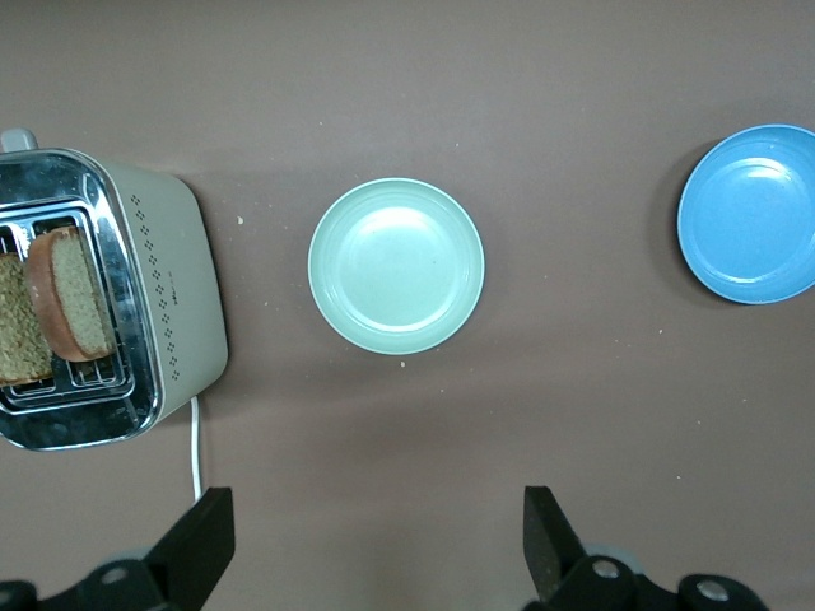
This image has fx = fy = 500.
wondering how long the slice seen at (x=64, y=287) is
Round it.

around 10 cm

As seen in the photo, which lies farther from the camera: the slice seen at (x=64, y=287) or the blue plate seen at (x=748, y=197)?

the blue plate

